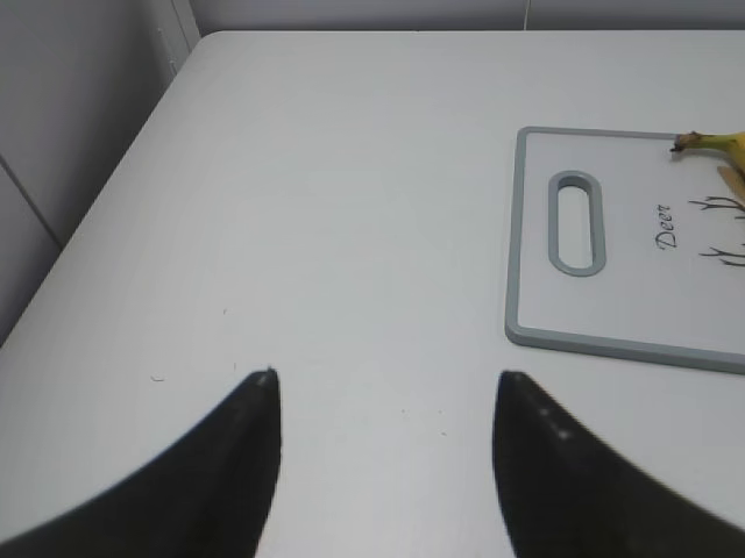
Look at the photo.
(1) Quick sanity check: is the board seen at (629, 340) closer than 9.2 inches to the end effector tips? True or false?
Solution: false
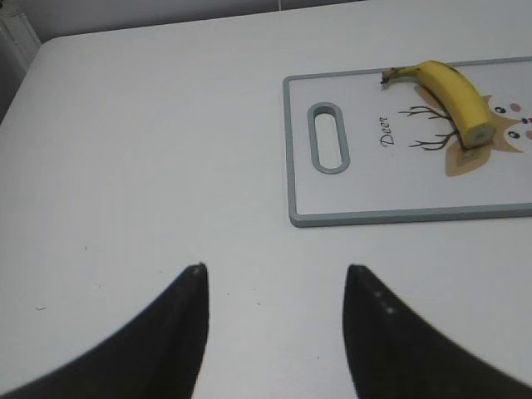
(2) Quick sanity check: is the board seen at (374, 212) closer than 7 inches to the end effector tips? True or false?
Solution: false
